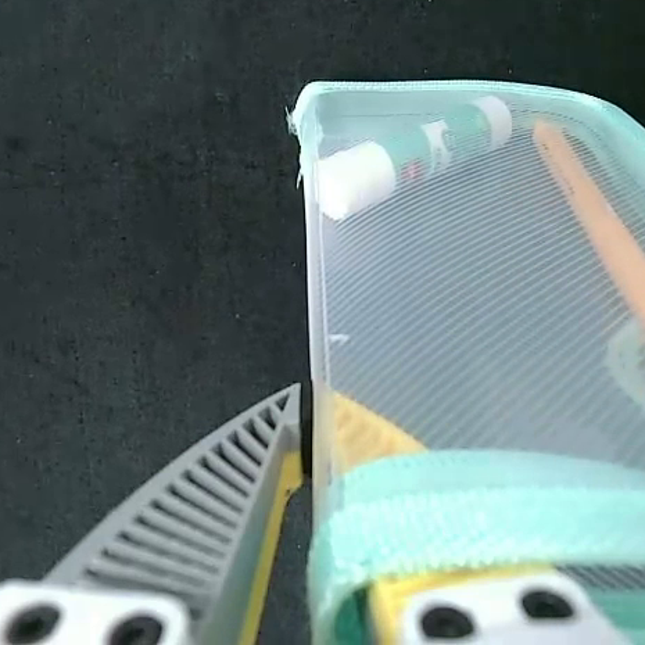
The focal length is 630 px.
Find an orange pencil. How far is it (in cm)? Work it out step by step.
Location: (627, 264)
Endpoints: (608, 273), (642, 252)
Apparent size = √((642 − 608)² + (273 − 252)²) = 40 px
True size ≈ 1.3 cm
Depth = focal length × true size / apparent size = 630 × 1.3 / 40 = 20.5 cm
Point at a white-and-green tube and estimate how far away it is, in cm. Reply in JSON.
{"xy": [412, 153], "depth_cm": 25.0}
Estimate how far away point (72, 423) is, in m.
0.288
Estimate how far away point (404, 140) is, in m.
0.251
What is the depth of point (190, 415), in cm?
28.3
